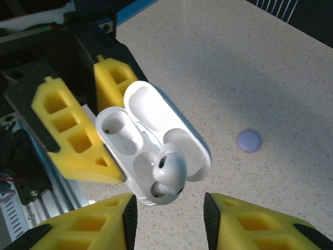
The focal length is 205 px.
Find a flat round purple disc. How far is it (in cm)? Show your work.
Position in the image: (249, 141)
Edge pixels: (237, 136), (260, 144)
Size in the image = √((260 - 237)² + (144 - 136)²) = 24 px
Physical size ≈ 5.0 cm
Depth = focal length × physical size / size in the image = 205 × 5.0 / 24 = 42.7 cm
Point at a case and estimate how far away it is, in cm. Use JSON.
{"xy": [130, 137], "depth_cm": 11.1}
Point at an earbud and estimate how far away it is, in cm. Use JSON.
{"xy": [171, 174], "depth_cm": 8.3}
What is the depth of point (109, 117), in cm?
10.9
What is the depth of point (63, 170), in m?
0.103
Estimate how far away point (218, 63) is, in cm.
54.9
